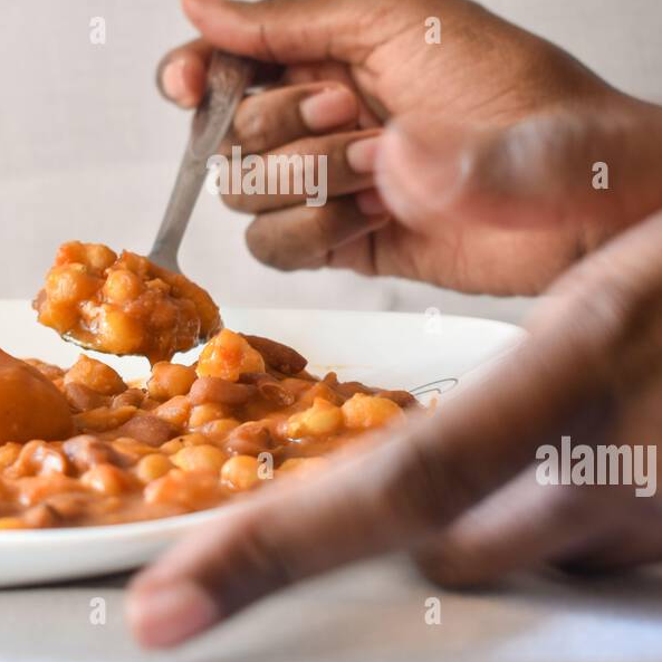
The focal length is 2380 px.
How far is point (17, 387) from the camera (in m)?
0.603
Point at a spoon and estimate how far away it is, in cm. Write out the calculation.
Location: (193, 162)
Edge pixels: (101, 352), (243, 57)
Size in pixels = sqrt((243 - 101)^2 + (352 - 57)^2) = 327 px
Physical size: about 11.5 cm
Depth = focal length * physical size / size in pixels = 2380 * 11.5 / 327 = 83.7 cm
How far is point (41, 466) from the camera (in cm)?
58.1
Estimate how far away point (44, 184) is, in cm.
103.0
